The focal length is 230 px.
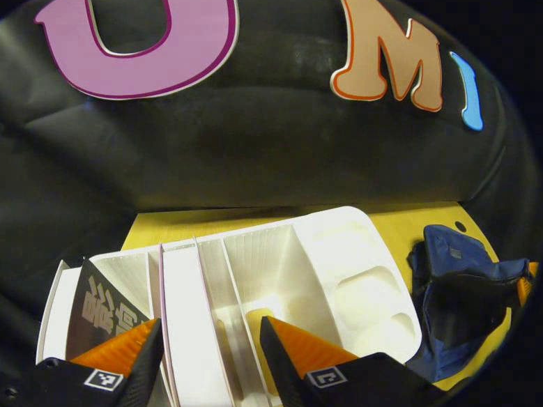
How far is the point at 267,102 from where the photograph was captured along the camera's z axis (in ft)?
0.86

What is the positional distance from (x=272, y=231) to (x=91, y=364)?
0.22m

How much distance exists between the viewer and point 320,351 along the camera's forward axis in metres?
0.09

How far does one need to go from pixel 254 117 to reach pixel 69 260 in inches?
19.38

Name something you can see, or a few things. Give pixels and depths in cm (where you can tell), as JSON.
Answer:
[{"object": "blue schoolbag", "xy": [453, 297]}, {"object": "dark book", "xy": [100, 309]}, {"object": "thick pink-covered book", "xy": [198, 344]}, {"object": "white bookshelf", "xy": [323, 261], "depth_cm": 21.9}]

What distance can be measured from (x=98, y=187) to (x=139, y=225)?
14.9 centimetres

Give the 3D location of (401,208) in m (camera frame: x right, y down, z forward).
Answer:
(0.404, 0.006, 0.599)

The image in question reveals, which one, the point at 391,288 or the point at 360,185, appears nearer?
the point at 391,288

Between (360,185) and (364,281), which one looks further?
(360,185)

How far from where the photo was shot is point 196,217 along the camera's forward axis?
468 millimetres

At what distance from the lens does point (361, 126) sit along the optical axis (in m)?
0.32

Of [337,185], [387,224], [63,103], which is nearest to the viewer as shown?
[63,103]

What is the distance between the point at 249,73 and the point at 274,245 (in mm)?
235

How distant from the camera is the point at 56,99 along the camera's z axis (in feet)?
0.56

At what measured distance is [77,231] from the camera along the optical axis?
32.8 centimetres

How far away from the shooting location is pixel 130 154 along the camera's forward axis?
0.29 metres

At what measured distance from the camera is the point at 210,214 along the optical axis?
18.70 inches

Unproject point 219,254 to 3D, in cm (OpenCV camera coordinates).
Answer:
(-5.4, 6.2, 23.0)
